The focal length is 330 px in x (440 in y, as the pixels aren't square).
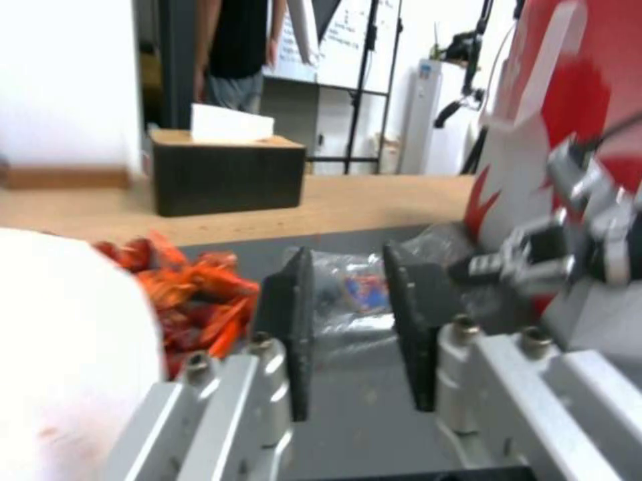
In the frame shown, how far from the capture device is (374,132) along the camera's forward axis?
300.8cm

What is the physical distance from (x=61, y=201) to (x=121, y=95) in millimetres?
148

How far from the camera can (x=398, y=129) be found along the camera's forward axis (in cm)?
312.9

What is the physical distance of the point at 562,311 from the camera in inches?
14.07

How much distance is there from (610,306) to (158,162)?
533 millimetres

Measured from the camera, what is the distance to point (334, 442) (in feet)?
0.744

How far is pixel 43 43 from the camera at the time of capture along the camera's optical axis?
1.461 ft

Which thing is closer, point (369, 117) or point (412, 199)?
point (412, 199)

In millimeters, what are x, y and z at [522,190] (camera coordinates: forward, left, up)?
(432, -273, 53)

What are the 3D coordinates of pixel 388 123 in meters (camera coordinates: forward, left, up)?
(3.045, -0.649, 0.850)

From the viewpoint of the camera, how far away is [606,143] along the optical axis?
0.314 metres

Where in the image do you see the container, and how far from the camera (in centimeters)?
(348, 294), 35.2 centimeters

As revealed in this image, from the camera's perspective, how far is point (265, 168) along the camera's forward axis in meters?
0.507

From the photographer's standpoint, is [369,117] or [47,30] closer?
[47,30]

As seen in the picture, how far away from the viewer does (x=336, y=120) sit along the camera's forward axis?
2.879 metres

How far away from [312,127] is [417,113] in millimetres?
1003

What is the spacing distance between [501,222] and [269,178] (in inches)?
13.88
